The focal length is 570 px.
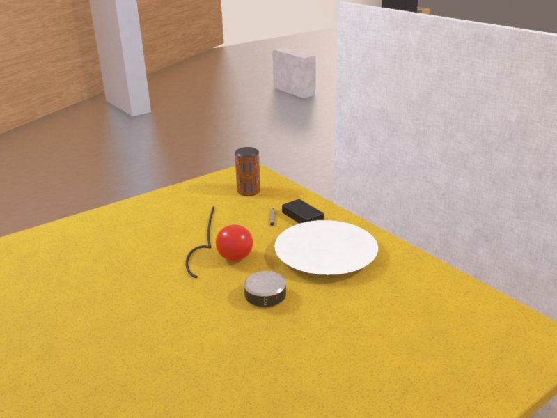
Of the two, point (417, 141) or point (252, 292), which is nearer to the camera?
point (252, 292)

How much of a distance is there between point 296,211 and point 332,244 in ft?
0.502

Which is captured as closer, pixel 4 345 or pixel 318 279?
pixel 4 345

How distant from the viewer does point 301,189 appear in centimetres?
159.2

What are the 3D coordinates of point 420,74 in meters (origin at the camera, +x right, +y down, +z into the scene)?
(0.402, -0.380, 1.599)

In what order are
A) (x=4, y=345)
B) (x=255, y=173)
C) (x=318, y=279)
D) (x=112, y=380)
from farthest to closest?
(x=255, y=173) → (x=318, y=279) → (x=4, y=345) → (x=112, y=380)

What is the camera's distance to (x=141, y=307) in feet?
3.717

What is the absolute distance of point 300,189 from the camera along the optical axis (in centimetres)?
159.2

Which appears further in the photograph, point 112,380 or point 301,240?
point 301,240

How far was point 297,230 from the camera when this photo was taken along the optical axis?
4.448 feet

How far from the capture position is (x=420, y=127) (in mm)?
1658

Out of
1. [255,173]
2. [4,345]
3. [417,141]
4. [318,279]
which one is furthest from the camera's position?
[417,141]

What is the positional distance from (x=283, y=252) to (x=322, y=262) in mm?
90

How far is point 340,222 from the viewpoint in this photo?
137.6 cm

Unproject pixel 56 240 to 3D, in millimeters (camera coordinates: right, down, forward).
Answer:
(-538, 75, 1375)

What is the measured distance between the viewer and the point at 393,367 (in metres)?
0.971

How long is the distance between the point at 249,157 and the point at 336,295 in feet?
1.670

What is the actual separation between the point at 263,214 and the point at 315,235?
0.175 metres

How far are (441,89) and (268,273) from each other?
0.764 metres

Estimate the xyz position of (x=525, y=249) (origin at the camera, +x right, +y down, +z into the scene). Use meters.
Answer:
(0.651, 0.107, 1.494)

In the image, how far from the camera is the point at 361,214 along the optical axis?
78.45 inches

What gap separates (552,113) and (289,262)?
0.708m

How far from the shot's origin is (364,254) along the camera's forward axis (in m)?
1.267
